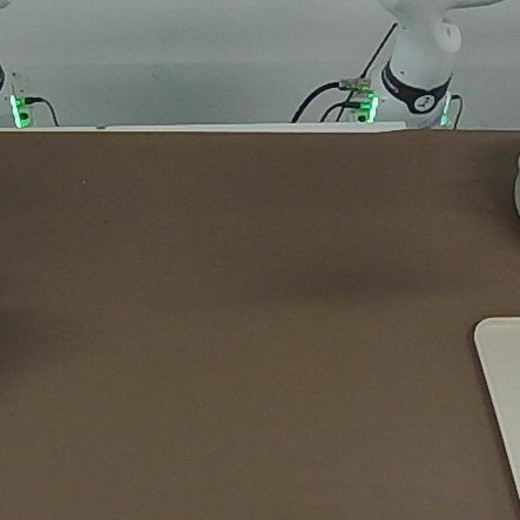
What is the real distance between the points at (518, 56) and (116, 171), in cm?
130.2
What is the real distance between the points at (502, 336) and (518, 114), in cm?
131.0
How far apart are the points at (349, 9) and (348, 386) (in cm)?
114.7
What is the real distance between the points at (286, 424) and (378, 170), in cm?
49.0
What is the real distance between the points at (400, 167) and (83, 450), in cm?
69.3
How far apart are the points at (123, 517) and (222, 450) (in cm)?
14.7
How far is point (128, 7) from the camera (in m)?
1.760
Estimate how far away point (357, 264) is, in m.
1.093
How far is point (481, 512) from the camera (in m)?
0.875
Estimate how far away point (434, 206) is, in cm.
115.4
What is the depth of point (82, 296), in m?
1.048
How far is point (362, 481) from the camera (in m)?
0.896
